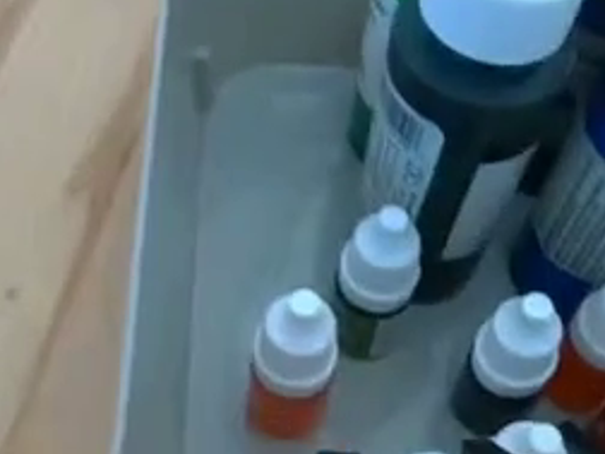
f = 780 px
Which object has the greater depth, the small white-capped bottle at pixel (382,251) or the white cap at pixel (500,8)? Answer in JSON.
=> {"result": "small white-capped bottle"}
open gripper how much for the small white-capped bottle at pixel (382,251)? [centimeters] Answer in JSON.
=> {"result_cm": 1.6}
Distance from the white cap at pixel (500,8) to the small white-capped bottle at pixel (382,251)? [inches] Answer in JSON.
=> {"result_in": 2.1}
